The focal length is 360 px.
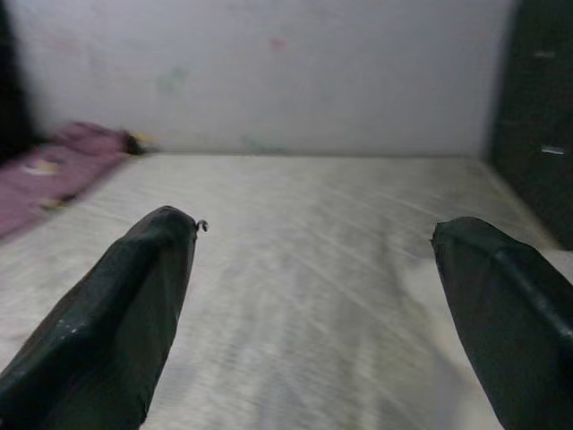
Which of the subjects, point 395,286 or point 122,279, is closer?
point 122,279

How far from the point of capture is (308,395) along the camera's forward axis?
19.13 inches

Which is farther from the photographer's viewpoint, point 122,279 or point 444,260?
point 444,260

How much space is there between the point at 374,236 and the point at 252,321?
0.354 m

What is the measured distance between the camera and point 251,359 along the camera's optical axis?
540 millimetres

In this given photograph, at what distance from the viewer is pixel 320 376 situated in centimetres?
51.2

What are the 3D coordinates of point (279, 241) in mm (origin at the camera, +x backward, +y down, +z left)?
(-826, 67, 14)

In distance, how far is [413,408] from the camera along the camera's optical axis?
0.466m

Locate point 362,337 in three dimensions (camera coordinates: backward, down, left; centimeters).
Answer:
(-57.2, 19.7, -11.9)

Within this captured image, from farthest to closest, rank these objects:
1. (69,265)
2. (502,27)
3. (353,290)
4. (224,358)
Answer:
1. (502,27)
2. (69,265)
3. (353,290)
4. (224,358)

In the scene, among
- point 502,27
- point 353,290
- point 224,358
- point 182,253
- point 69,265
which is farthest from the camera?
point 502,27

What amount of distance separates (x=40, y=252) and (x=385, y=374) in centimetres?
80.3

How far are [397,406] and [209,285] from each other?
386 mm

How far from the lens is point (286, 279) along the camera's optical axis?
0.701 metres

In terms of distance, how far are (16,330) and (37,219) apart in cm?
46.6

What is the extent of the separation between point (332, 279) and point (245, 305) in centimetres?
17.1

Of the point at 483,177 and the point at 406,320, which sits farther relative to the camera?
the point at 483,177

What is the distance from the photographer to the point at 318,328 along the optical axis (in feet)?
1.941

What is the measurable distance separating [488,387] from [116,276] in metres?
0.079

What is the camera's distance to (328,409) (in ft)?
1.538

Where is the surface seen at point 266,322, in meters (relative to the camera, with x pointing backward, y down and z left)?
(-0.606, 0.184, 0.033)

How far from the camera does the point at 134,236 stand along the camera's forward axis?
7.7cm

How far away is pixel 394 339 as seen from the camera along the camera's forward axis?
0.566 metres
